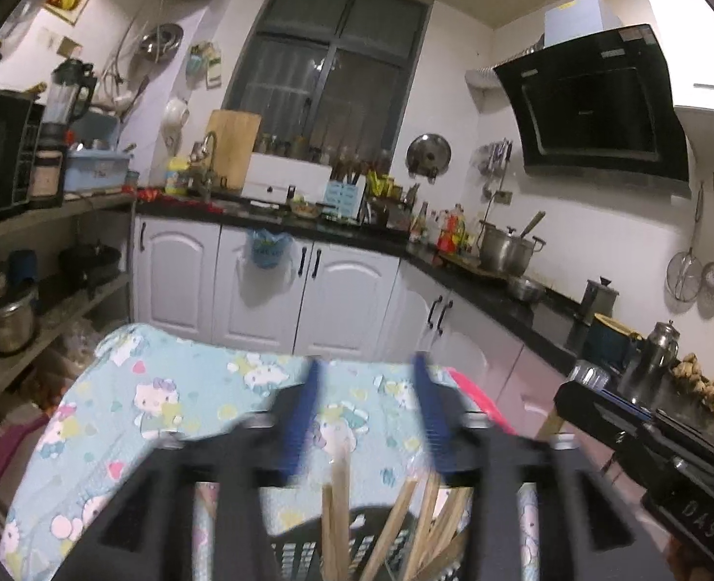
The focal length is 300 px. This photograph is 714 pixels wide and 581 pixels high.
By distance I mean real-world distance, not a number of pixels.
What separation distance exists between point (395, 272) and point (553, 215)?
824 millimetres

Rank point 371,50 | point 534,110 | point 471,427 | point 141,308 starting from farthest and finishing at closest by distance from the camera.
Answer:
point 371,50 > point 141,308 > point 534,110 > point 471,427

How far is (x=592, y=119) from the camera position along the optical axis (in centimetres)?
73.5

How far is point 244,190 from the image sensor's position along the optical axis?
5.324 feet

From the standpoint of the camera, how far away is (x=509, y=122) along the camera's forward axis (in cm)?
145.6

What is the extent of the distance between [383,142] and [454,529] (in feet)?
6.548

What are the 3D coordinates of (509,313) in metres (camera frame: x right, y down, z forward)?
(0.383, 0.058, 0.685)

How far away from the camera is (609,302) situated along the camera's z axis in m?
0.755

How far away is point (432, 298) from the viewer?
108.5cm

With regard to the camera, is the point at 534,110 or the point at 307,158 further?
the point at 307,158

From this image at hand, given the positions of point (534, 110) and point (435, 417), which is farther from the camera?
point (534, 110)

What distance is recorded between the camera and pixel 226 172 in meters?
1.520

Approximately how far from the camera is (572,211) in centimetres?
104.4

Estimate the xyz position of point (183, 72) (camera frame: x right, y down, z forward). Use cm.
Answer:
(-95.9, -120.1, 110.8)

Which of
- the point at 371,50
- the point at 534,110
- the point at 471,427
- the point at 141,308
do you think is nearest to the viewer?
the point at 471,427

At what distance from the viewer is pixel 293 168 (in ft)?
5.413

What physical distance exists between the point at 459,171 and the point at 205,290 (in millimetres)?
1701

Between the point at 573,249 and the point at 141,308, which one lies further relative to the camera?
the point at 141,308

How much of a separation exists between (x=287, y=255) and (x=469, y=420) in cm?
124.4

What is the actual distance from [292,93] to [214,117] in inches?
21.60

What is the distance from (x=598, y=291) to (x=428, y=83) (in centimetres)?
167.0

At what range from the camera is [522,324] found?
63.1 centimetres

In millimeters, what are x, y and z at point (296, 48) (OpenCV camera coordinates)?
(-422, -1640, 1508)
